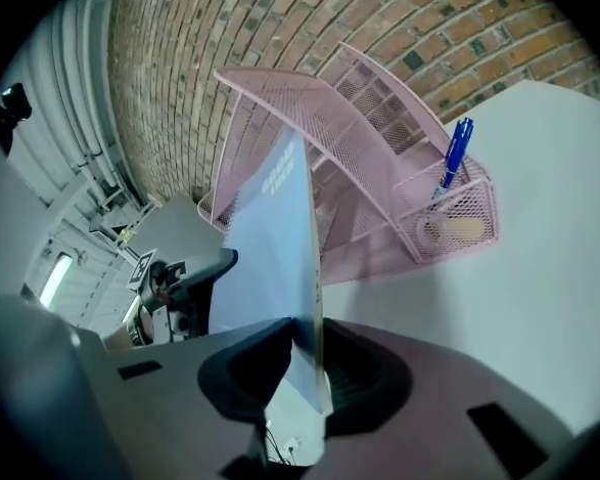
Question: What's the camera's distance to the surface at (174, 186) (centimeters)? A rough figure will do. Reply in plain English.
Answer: Measured from the camera, the surface at (174, 186) is 101 cm away.

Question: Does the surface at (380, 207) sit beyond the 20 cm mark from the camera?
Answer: No.

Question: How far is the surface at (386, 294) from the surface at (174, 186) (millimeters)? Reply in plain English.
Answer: The distance from the surface at (386, 294) to the surface at (174, 186) is 1488 mm.

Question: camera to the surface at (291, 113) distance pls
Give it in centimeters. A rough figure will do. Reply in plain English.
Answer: In this image, the depth of the surface at (291, 113) is roughly 10 cm.

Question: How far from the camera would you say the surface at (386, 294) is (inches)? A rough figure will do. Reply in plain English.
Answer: Relative to the camera, the surface at (386, 294) sits at a depth of 7 in.

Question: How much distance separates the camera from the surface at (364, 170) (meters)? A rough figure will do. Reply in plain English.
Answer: Seen from the camera, the surface at (364, 170) lies at a depth of 0.13 m.

